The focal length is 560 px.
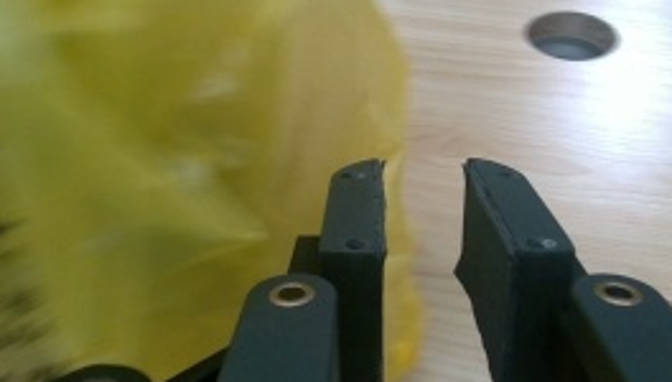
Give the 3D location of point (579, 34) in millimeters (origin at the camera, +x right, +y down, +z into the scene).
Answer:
(137, -88, 299)

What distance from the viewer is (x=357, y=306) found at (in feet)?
0.249

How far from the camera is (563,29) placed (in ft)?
0.998

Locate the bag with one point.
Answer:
(95, 123)

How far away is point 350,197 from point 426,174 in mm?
157

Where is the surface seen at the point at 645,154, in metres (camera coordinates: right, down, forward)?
(0.136, -0.016, 0.233)

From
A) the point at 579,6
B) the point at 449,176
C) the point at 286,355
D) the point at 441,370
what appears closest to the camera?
the point at 286,355

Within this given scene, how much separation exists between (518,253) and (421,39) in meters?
0.256

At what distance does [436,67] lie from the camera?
0.959 ft

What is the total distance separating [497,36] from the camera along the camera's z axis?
0.306 m

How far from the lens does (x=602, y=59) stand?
0.281 meters

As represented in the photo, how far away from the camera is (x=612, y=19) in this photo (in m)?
0.305

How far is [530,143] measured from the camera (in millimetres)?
246

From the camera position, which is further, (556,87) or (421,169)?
(556,87)

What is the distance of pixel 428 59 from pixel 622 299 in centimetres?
24.4

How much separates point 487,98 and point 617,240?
9.8cm

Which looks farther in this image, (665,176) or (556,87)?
(556,87)

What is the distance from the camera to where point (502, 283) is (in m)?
0.078
